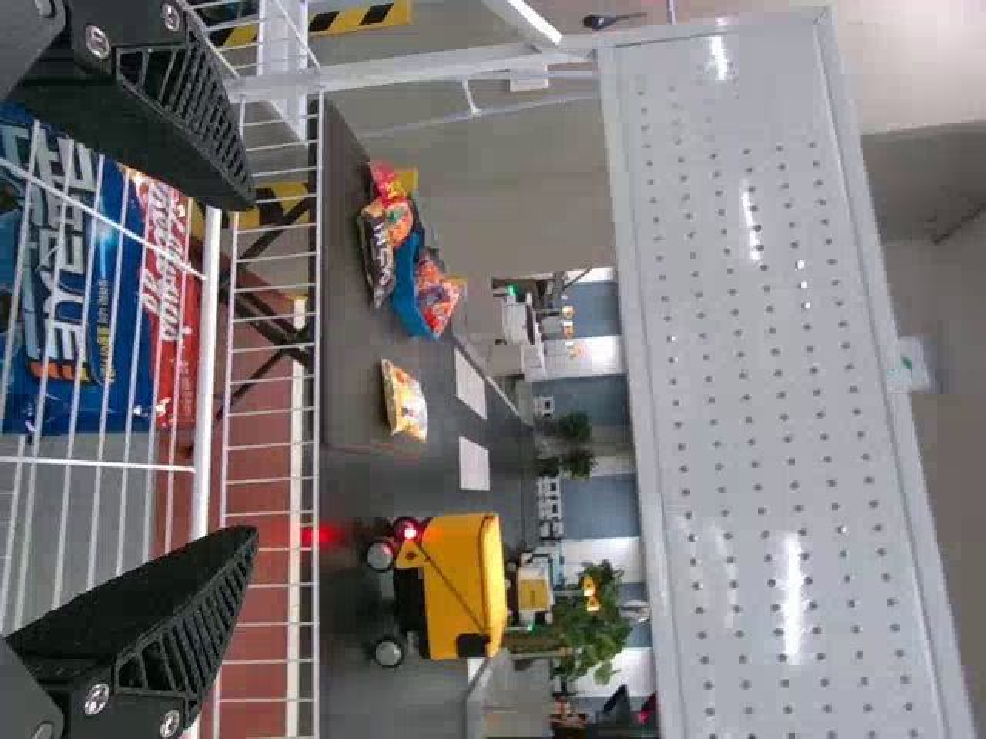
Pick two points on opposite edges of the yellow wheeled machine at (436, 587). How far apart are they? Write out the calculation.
Real span ≈ 73.2 cm
Endpoints: (431, 520), (442, 658)
Span in the image = √((442 − 431)² + (658 − 520)²) = 138 px
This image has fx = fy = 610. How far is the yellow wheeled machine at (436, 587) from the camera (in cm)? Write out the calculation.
Distance = focal length × real span / span in the image = 610 × 73.2 / 138 = 323.6 cm
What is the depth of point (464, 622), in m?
3.234
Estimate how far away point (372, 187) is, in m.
1.551
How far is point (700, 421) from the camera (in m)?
0.434
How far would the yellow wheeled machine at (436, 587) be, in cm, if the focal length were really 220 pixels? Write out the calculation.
Distance = focal length × real span / span in the image = 220 × 73.2 / 138 = 116.7 cm
